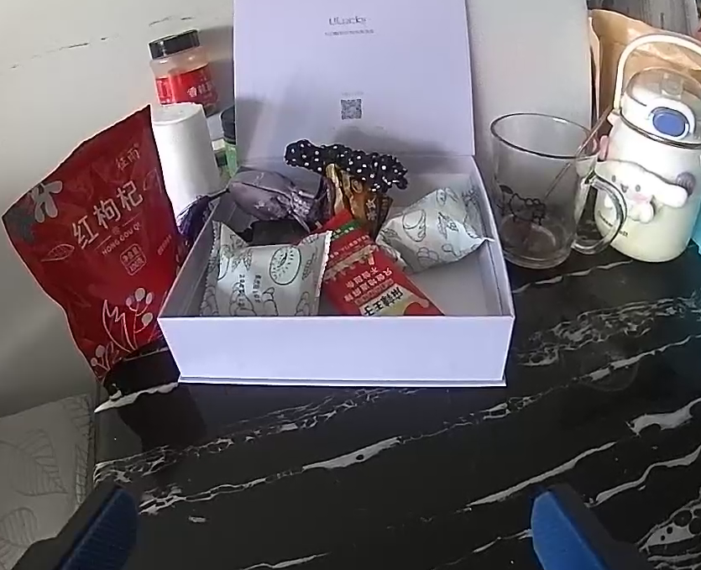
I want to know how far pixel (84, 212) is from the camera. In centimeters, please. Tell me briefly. Close to 31.9 cm.
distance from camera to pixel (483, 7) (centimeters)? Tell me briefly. I'd estimate 43.7 cm.
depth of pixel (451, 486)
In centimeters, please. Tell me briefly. Somewhere near 27.3 cm.
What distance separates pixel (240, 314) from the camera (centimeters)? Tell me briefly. Close to 34.6 cm.
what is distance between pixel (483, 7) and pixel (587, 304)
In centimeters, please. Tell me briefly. ~29.4 cm
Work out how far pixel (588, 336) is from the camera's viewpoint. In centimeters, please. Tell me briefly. The depth is 35.5 cm.
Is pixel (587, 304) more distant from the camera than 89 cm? no
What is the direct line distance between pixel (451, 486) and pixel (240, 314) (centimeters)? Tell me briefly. Estimated: 17.8 cm.
